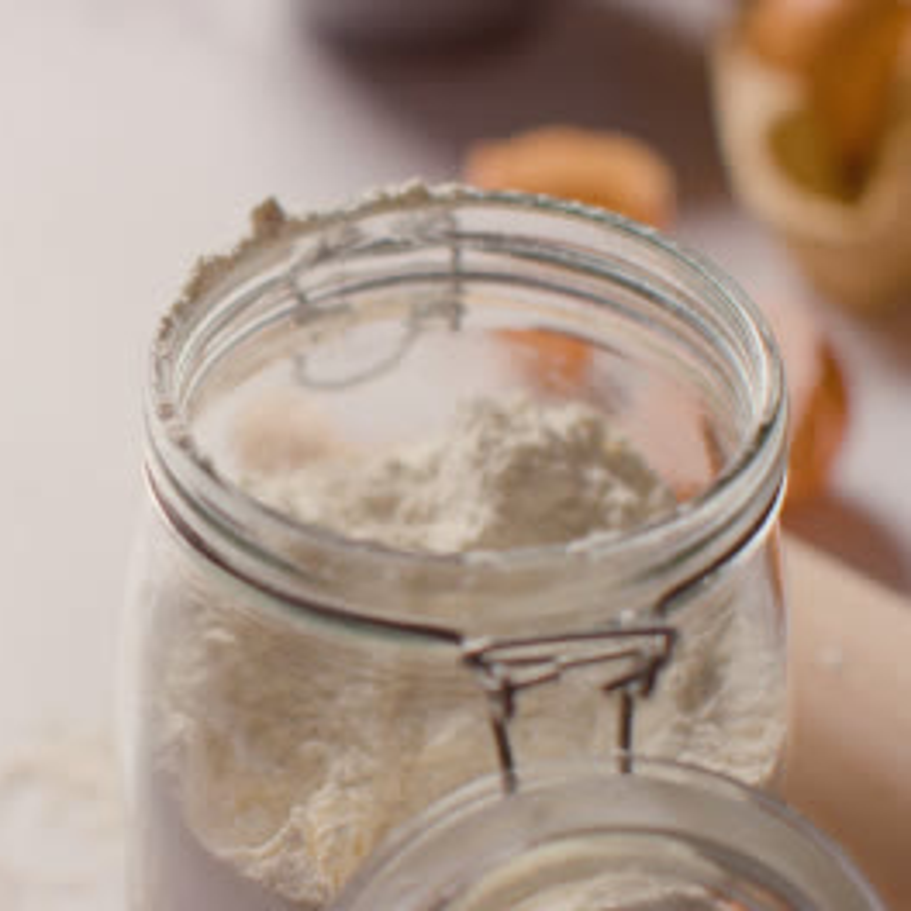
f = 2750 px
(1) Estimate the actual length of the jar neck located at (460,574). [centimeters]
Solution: approx. 10.1 cm
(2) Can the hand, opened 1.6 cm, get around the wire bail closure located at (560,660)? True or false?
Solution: false
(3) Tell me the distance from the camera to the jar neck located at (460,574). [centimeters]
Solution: approx. 40.5 cm
